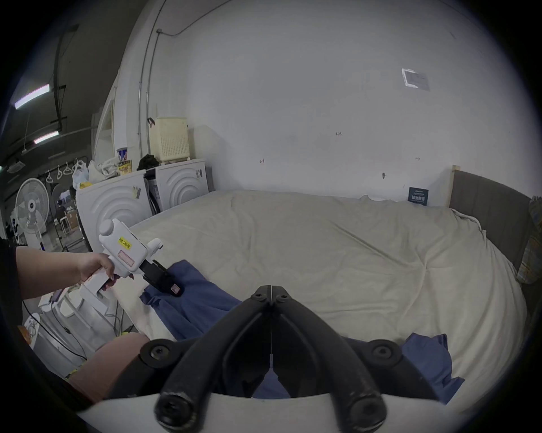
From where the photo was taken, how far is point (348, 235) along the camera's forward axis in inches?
21.58

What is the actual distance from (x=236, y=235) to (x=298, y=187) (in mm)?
820

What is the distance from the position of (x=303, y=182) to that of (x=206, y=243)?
925 millimetres

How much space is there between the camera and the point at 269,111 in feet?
3.777

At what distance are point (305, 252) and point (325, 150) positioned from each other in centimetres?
90.4

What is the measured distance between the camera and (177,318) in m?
0.248

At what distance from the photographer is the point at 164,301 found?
0.929ft

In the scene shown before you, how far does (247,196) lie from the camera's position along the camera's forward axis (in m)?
1.176

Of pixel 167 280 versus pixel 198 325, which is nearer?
pixel 198 325

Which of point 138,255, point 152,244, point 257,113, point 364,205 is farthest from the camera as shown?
point 257,113

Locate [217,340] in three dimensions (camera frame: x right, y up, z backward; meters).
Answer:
(-0.022, -0.052, -0.052)

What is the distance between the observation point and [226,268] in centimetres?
43.8

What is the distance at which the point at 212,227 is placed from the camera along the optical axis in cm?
69.3

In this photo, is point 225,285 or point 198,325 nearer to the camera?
point 198,325

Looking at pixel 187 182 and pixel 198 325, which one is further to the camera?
pixel 187 182

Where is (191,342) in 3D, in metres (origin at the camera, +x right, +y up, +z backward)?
(-0.035, -0.056, -0.051)

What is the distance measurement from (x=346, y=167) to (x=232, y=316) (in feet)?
3.985

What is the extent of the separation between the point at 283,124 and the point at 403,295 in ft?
4.262

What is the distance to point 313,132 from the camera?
1.073 m

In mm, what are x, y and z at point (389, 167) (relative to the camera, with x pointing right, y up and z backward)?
(845, 352, -911)

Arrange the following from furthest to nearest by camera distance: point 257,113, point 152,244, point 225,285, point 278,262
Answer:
point 257,113 > point 278,262 > point 225,285 > point 152,244

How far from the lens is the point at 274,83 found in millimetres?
1033

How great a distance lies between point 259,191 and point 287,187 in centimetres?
23.4
